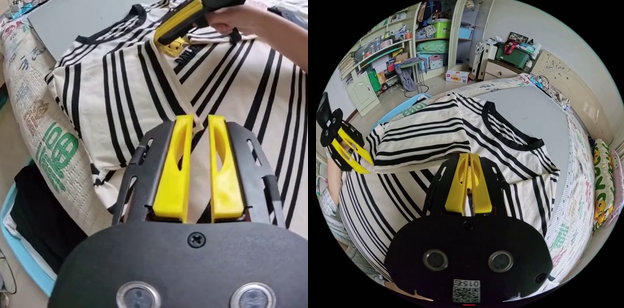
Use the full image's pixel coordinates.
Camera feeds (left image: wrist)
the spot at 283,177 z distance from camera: 0.230 m
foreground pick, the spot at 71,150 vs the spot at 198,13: The spot at 198,13
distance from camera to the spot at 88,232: 0.323 m
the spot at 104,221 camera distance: 0.301 m
